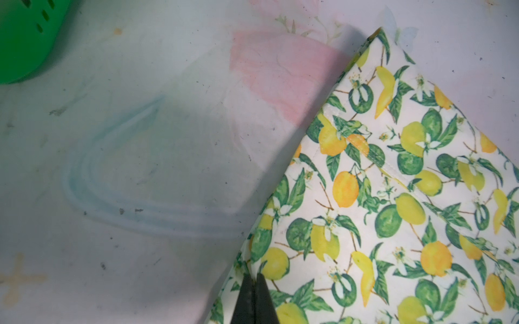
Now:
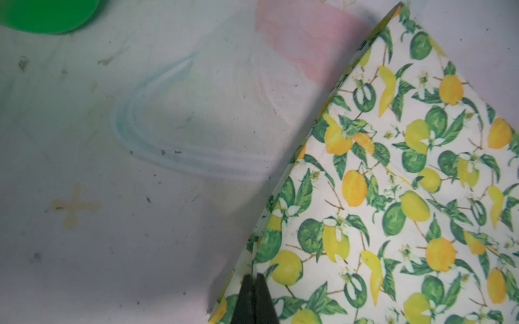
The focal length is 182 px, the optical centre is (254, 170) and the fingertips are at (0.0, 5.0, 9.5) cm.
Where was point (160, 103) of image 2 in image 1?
[120, 156]
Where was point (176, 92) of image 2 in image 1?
[138, 142]
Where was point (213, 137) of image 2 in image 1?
[180, 191]
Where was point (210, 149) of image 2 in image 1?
[175, 205]
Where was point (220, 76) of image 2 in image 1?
[189, 122]
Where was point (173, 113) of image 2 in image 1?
[134, 166]
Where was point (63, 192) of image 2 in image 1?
[3, 264]
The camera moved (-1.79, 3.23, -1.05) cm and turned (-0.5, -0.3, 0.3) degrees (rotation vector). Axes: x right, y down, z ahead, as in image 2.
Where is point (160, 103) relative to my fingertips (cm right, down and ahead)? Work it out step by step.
Match in image 1: (120, 156)
Lens distortion: small
Without the rotation = (120, 156) rotated by (0.5, 0.3, -0.3) degrees = (121, 155)
Shift in y = 155 - 103 = 52 px
Pixels from centre = 155 - 170 = -15 px
Depth = (focal length * move down - pixels from centre * move ahead) / shift = (182 * 3.23 - (-15) * (-1.05)) / 52 = (587.86 - 15.75) / 52 = 572.11 / 52 = 11.0 cm
Right of the camera: about -5.7 cm
Down from the camera: about -3.8 cm
Offset = (right, down, depth) - fingertips = (-5.7, -3.8, 11.0) - (0.0, 5.0, 9.5) = (-5.7, -8.8, 1.5) cm
Is that point where the fingertips would close? no
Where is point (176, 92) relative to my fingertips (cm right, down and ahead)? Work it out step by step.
Match in image 1: (138, 142)
Lens distortion: small
Without the rotation = (138, 142) rotated by (0.5, 0.3, -0.3) degrees = (139, 141)
Shift in y = 141 - 92 = 49 px
Pixels from centre = 141 - 170 = -29 px
Depth = (focal length * move down - pixels from centre * move ahead) / shift = (182 * 3.23 - (-29) * (-1.05)) / 49 = (587.86 - 30.45) / 49 = 557.41 / 49 = 11.4 cm
Right of the camera: about -4.9 cm
Down from the camera: about -4.6 cm
Offset = (right, down, depth) - fingertips = (-4.9, -4.6, 11.4) - (0.0, 5.0, 9.5) = (-4.9, -9.6, 1.9) cm
Is that point where the fingertips would close? no
